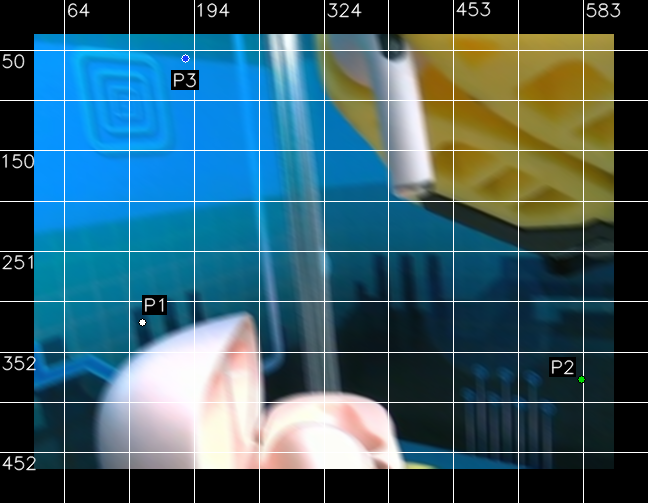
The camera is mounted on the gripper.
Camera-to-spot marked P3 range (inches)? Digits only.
28.6
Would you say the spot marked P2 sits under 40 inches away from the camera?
yep
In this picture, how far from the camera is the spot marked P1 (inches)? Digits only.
26.1
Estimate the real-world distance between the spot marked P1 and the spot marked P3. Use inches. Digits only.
13.5
